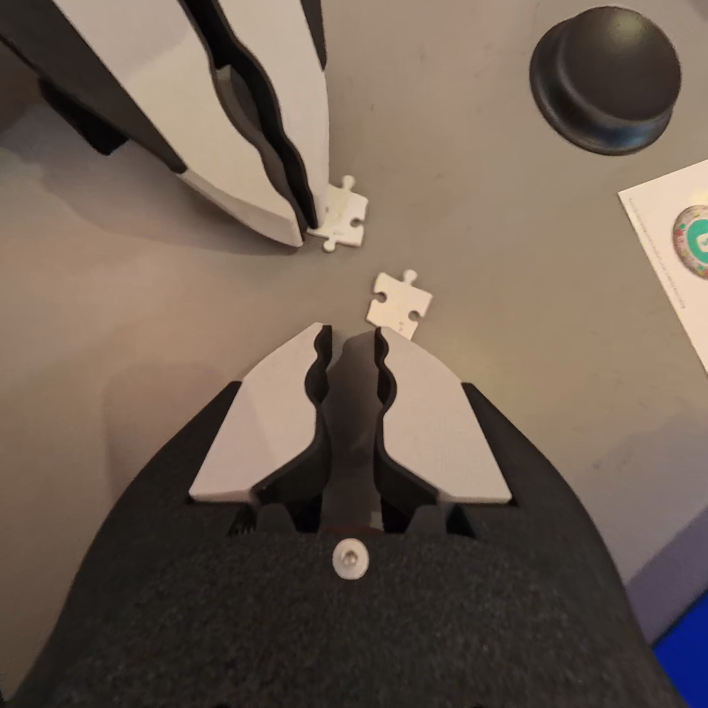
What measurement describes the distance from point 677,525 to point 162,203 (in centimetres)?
30.6

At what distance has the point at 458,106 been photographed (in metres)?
0.17

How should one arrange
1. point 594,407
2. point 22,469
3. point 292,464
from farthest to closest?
1. point 594,407
2. point 22,469
3. point 292,464

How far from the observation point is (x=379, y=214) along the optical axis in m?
0.16

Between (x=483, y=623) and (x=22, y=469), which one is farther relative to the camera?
(x=22, y=469)

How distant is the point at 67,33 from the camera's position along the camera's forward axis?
0.234ft

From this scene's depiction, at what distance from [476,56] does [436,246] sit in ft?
0.40

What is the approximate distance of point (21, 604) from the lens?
0.12 m

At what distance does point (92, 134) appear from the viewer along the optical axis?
0.10m

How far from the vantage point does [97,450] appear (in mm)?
132

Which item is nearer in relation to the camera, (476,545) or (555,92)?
(476,545)

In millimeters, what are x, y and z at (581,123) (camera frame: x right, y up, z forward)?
(128, 129, 166)

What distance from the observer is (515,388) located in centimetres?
15.3

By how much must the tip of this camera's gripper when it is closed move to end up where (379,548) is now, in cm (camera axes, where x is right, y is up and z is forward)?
(0.5, -4.3, -9.3)

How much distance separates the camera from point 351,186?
0.515ft

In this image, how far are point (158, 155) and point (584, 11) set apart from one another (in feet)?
0.88

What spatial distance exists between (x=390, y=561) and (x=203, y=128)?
0.420 ft

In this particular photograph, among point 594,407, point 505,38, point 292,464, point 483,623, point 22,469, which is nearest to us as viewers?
point 483,623

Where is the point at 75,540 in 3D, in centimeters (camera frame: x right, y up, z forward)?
(-11.9, -7.9, 12.7)

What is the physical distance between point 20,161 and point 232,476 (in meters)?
0.20

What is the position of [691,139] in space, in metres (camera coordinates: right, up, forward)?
(0.205, 0.130, 0.180)

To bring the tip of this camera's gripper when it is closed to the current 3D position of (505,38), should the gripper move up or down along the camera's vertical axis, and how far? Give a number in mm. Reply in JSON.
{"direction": "up", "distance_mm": 177}

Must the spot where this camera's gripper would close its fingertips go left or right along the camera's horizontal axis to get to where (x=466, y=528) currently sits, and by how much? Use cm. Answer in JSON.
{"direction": "right", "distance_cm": 2.3}

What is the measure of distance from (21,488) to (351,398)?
147mm

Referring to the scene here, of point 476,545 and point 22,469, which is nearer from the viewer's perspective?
point 476,545

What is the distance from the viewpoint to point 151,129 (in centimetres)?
8.8

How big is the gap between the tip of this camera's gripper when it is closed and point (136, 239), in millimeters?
114
